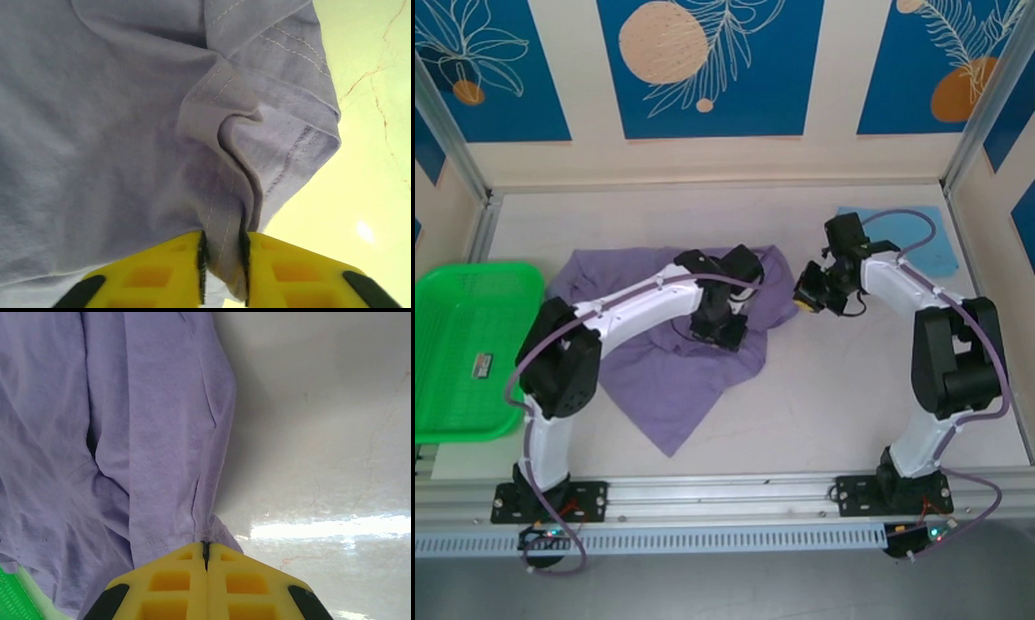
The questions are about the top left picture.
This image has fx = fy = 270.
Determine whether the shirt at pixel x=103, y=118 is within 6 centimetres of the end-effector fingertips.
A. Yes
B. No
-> B
